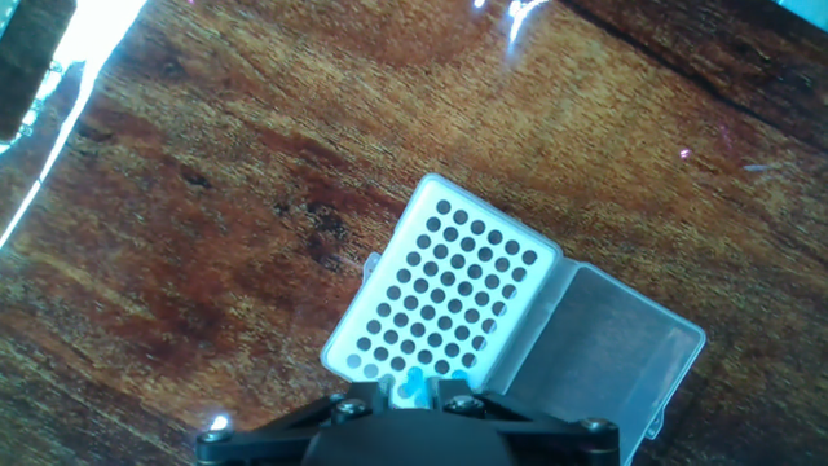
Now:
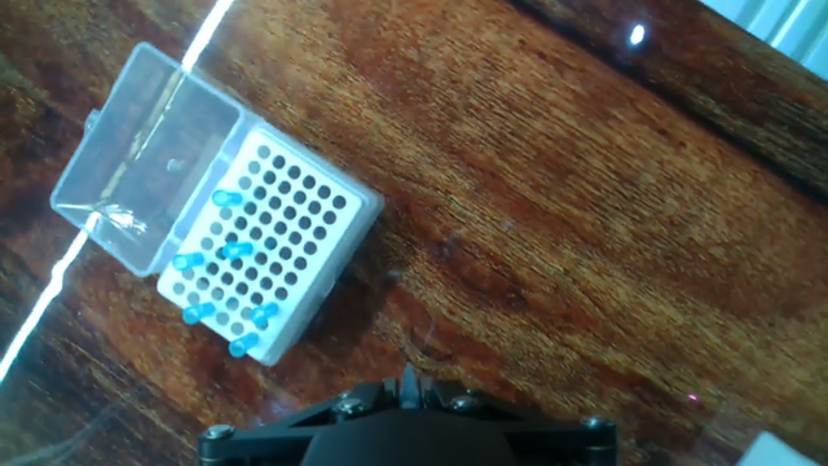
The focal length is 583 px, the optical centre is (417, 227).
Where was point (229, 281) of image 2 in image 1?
out of view
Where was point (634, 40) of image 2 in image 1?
out of view
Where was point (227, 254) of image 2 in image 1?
out of view
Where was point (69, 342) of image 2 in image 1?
out of view
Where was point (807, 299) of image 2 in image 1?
[461, 44]
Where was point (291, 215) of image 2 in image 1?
out of view
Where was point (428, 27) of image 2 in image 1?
out of view
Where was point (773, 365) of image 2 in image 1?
[433, 115]
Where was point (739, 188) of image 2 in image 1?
out of view
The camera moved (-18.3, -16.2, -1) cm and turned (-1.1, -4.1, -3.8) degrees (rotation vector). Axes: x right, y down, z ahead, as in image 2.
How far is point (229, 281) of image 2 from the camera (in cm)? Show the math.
Match in image 1: out of view, so can't triangulate
Depth by eye: about 34.3 cm
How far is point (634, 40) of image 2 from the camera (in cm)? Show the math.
Match in image 1: out of view, so can't triangulate
Depth by eye: about 36.9 cm
